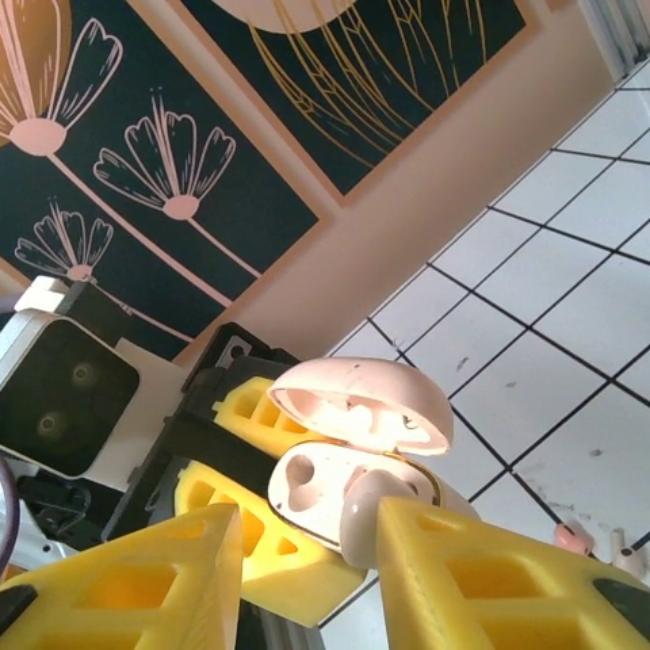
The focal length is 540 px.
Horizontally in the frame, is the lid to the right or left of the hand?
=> right
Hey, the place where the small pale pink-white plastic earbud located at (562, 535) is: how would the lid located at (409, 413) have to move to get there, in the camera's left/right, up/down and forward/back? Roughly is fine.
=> right 6 inches; down 4 inches; forward 9 inches
